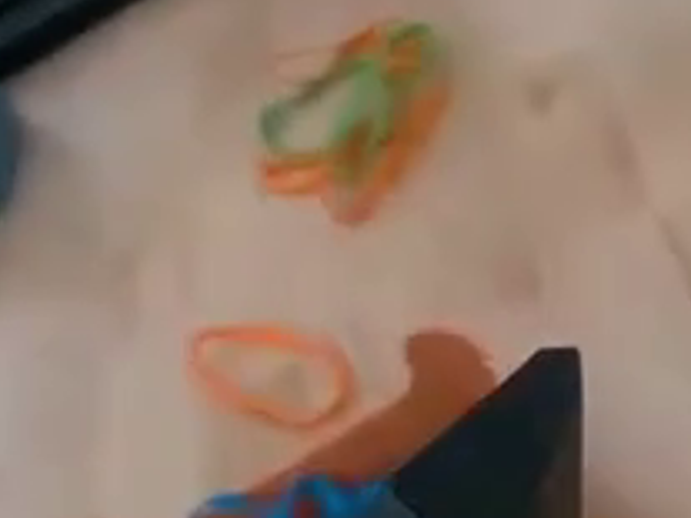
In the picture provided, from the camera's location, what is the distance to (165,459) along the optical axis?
42.5cm

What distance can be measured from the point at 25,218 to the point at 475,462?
0.517 metres

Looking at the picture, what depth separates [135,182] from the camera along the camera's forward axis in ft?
1.749

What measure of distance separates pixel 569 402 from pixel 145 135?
0.477m

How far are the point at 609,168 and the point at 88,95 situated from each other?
0.322m

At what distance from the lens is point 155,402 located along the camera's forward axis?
444mm

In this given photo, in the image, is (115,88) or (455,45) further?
(115,88)

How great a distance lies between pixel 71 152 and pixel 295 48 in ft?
0.433

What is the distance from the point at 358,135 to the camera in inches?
17.94

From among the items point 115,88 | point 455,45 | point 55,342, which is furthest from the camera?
point 115,88

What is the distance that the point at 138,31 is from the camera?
0.607m

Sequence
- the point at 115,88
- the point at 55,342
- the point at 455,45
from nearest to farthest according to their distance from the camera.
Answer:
the point at 455,45, the point at 55,342, the point at 115,88

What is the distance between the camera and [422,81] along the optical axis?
1.483 ft

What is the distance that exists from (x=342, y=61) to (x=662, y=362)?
228 millimetres

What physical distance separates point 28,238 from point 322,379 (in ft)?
0.713

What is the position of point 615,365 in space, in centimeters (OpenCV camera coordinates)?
(8.4, 3.3, 32.9)

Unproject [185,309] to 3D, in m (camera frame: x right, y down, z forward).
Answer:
(-0.061, 0.020, 0.465)

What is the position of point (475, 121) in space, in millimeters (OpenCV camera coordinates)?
(52, -54, 424)

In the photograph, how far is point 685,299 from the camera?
32.6 cm

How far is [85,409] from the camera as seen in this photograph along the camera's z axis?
0.467 m

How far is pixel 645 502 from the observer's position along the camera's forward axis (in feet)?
0.985

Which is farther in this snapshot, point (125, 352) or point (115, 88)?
point (115, 88)
